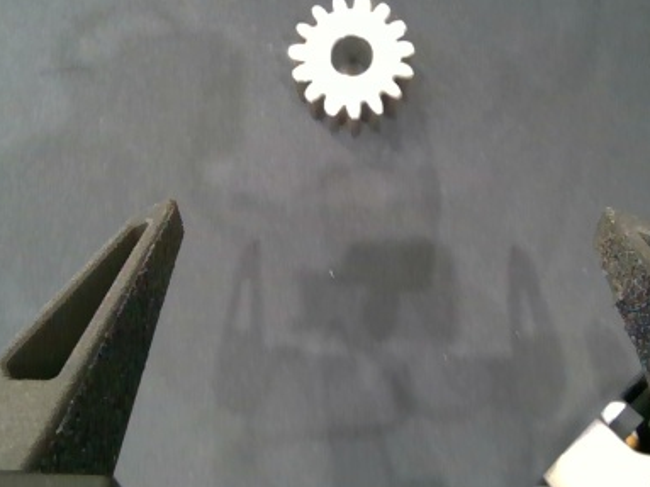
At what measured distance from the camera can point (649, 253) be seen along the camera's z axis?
0.336 feet

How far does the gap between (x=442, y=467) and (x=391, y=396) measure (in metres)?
0.03

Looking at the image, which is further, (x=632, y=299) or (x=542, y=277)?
(x=542, y=277)

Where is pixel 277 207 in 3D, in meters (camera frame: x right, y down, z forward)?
(-0.018, -0.014, 0.214)

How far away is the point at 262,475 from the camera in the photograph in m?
0.21

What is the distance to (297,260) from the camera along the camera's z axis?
0.21 meters

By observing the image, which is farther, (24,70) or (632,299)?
(24,70)

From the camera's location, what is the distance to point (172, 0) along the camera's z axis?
217mm

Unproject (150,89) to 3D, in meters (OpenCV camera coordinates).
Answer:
(-0.068, -0.061, 0.217)

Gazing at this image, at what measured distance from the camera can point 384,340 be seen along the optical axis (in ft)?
0.70

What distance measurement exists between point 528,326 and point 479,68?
10.2 cm

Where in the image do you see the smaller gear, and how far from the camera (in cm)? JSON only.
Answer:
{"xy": [352, 56], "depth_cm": 19.9}

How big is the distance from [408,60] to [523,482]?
0.17 m

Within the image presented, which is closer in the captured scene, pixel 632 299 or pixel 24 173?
pixel 632 299

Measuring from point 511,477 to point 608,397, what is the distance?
4.8cm

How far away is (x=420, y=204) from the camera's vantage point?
212mm

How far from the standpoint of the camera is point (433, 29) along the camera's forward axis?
0.21 metres

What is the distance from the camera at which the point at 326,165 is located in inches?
8.42
